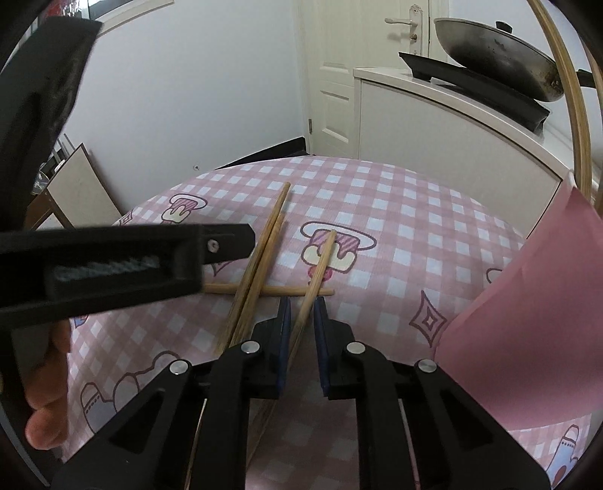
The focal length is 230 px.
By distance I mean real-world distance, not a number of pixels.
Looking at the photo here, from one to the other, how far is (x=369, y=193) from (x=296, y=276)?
0.099 meters

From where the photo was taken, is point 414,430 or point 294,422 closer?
point 414,430

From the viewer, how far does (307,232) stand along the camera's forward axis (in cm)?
16.8

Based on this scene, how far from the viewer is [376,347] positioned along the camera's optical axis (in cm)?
11.1

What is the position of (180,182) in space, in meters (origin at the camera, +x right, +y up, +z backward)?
(-0.778, 0.412, -1.338)

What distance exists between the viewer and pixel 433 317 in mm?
116

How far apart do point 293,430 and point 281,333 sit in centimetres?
5.4

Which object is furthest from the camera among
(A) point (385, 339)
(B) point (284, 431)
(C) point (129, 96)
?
(C) point (129, 96)

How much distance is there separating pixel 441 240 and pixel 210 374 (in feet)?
0.545

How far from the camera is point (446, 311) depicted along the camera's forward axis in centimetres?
11.7

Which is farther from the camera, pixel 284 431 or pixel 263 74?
pixel 263 74

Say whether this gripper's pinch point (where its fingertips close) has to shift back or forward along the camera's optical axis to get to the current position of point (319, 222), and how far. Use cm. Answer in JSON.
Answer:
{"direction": "forward", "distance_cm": 4.4}

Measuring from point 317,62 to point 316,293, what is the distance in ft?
4.532

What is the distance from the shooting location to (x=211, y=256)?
0.099 meters

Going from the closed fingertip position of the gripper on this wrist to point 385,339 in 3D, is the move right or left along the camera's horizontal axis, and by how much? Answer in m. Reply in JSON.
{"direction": "right", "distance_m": 0.045}

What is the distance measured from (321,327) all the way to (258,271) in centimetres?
6.2

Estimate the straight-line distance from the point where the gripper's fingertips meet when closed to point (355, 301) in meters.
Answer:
0.031

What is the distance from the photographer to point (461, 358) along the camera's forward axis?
74mm

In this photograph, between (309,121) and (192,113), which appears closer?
(192,113)

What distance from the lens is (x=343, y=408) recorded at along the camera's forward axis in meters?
0.092

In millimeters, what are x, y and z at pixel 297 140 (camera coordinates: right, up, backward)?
(-22, 757, -1556)

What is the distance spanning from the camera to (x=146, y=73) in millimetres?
770

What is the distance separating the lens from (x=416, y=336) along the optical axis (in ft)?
0.364

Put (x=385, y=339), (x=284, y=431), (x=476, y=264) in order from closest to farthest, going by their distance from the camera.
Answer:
(x=284, y=431)
(x=385, y=339)
(x=476, y=264)

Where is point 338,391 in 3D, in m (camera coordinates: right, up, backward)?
(0.012, -0.046, -0.063)

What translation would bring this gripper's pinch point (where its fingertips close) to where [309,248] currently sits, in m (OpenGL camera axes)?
(0.005, 0.035, -0.029)

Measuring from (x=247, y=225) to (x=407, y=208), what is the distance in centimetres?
12.9
